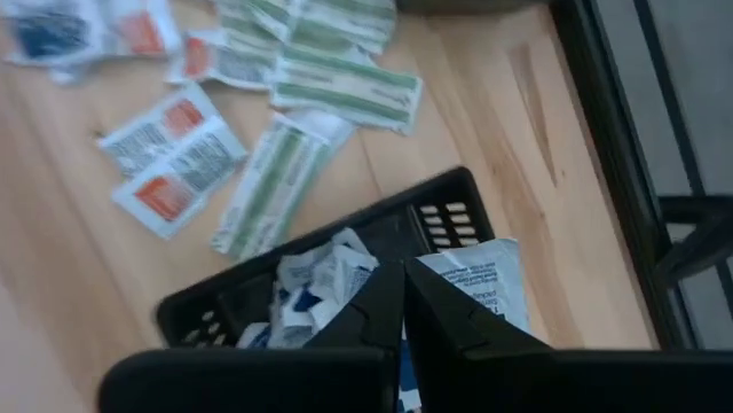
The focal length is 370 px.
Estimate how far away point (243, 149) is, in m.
0.202
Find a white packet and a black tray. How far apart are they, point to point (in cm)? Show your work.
White packet: pixel (164, 196), depth ≈ 19.1 cm
Black tray: pixel (428, 219), depth ≈ 22.6 cm
Difference in the image plane ≈ 14.3 cm
Depth difference = 22.6 - 19.1 = 3.5 cm
Straight-line distance = √(difference in the image plane² + depth difference²) = √(14.3² + 3.5²) = 14.7 cm
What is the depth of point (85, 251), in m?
0.180
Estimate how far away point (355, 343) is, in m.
0.059
